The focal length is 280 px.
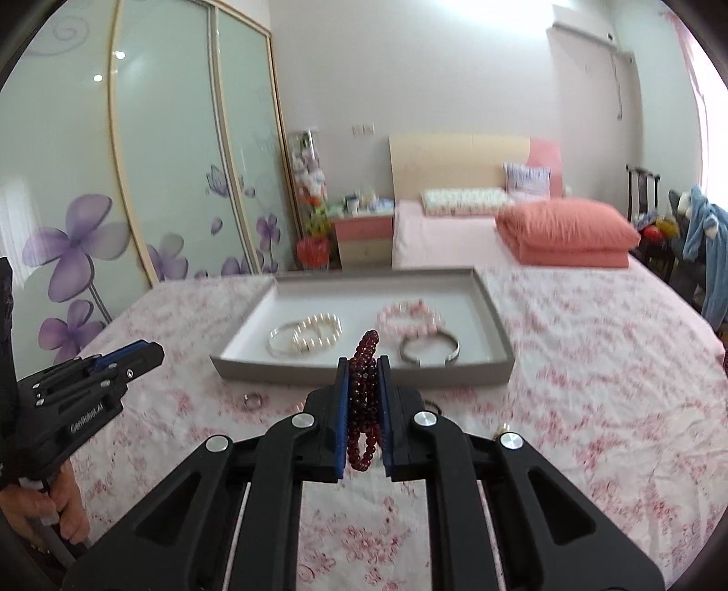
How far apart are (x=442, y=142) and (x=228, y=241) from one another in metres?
1.72

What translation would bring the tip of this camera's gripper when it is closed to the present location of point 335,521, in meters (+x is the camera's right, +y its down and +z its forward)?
(-0.022, 0.128, 0.026)

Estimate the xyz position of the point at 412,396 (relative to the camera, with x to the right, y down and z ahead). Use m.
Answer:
(0.017, 0.035, 0.091)

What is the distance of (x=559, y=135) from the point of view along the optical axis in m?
1.71

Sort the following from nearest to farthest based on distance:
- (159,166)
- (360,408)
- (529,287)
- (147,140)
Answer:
(360,408) → (529,287) → (147,140) → (159,166)

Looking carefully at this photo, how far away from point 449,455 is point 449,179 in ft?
7.55

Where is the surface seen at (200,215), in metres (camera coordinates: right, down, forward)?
(-0.847, -0.416, 1.242)

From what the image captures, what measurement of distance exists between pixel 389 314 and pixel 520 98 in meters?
2.45

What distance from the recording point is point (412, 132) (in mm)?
1962

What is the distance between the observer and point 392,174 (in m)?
2.09

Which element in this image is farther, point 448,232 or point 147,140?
point 448,232

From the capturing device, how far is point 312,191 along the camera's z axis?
210.1 centimetres

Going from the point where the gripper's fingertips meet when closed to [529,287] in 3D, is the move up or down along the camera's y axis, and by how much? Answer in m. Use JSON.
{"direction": "up", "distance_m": 0.048}

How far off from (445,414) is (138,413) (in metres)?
0.36

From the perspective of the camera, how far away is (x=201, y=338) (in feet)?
1.25

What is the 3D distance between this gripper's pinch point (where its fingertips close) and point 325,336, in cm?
22.8

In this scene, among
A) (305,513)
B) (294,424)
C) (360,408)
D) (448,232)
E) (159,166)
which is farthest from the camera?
(448,232)

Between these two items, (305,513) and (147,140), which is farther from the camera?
(147,140)

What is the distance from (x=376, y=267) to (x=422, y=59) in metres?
1.80

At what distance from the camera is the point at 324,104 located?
191.6 centimetres

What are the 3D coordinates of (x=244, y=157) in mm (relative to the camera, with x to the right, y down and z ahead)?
(-783, -908, 1567)

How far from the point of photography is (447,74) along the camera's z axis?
165.6 cm

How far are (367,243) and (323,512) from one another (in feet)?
6.65

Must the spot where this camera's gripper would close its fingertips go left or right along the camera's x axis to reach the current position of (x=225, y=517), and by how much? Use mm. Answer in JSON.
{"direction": "left", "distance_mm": 36}

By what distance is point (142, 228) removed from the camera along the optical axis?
86.2 centimetres

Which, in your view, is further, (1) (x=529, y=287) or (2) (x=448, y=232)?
(2) (x=448, y=232)

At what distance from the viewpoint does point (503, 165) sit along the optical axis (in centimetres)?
189.5
